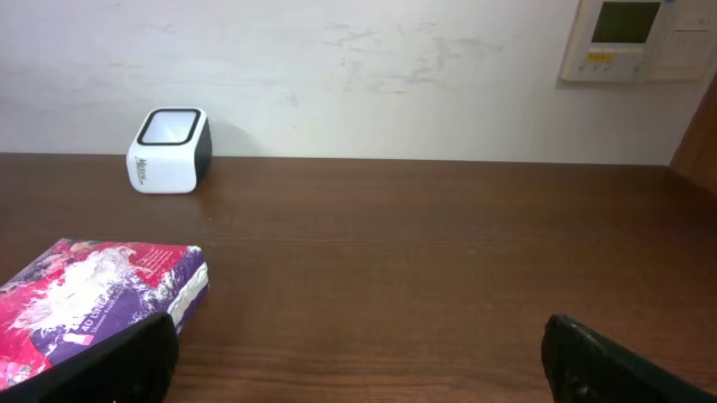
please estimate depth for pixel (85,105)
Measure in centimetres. 58.5
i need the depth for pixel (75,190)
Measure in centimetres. 51.3
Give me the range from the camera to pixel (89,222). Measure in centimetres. 44.3
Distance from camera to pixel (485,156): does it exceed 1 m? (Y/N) N
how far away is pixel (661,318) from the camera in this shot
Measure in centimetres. 33.0
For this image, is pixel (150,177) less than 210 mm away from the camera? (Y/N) N
